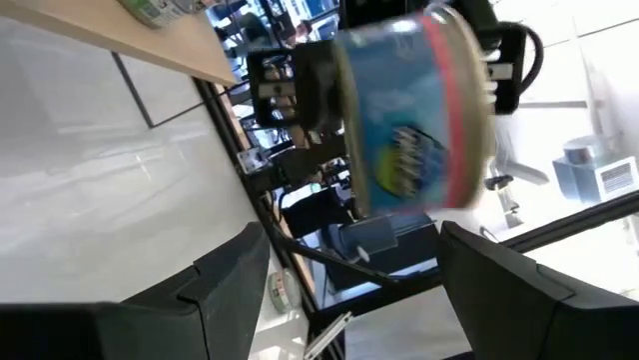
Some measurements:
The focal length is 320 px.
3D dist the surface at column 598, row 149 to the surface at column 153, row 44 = 2.7 meters
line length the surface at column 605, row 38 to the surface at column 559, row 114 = 0.7 meters
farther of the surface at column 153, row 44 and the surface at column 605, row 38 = the surface at column 605, row 38
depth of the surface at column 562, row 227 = 0.7 meters
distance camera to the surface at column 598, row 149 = 2.1 meters
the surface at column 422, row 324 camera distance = 2.7 meters
